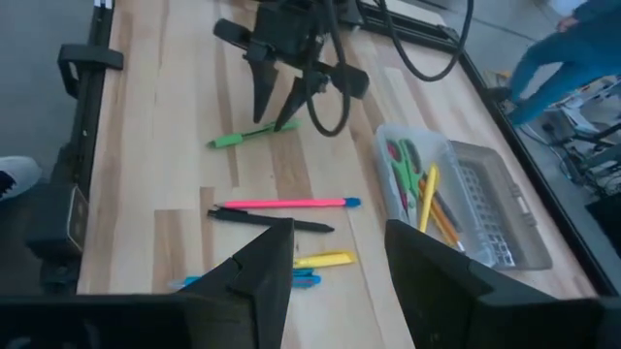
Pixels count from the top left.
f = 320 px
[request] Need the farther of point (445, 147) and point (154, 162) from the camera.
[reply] Point (445, 147) is deeper.
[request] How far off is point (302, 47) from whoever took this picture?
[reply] 330 mm, roughly.
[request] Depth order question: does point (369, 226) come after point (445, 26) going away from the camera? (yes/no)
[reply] No
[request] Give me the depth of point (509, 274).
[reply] The camera is 464 mm from point (509, 274).
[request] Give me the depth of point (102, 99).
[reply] Estimated at 345 mm.
